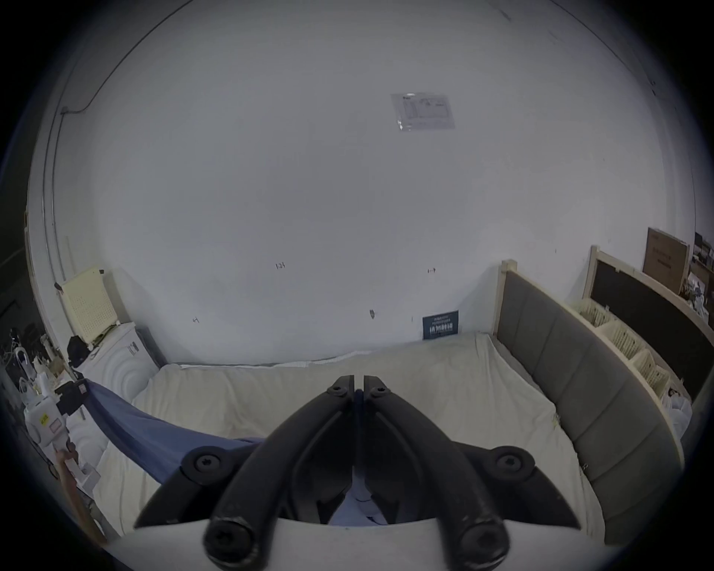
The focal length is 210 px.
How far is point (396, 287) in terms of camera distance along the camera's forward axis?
86.6cm

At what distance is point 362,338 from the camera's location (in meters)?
0.966

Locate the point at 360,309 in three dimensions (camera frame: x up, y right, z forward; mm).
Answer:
(-101, 14, 907)

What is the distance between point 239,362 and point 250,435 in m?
0.583

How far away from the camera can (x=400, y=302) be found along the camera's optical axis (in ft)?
2.926

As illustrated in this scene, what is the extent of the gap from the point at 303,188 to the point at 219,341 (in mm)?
936

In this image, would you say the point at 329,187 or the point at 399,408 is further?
the point at 329,187

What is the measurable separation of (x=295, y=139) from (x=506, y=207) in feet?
2.920

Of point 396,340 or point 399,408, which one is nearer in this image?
point 399,408

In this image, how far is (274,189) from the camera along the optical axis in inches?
28.23

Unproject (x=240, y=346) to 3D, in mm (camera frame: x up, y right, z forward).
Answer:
(-329, -636, 1010)

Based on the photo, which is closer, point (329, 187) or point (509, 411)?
point (509, 411)

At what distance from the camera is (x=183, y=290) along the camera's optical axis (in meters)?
0.894

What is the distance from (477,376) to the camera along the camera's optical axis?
64.2 centimetres

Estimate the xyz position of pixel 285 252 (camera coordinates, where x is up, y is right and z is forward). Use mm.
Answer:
(134, -288, 815)

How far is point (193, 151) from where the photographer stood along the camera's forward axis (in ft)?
2.053

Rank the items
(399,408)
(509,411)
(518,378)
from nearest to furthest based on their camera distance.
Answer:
(399,408), (509,411), (518,378)

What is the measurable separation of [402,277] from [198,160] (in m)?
1.038

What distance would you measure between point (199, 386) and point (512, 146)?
6.021ft

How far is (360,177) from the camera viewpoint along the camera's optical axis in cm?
70.2

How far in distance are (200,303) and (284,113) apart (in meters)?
0.981

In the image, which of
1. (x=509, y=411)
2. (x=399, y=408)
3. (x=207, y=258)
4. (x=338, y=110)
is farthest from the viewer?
(x=207, y=258)

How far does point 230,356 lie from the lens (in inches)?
41.18
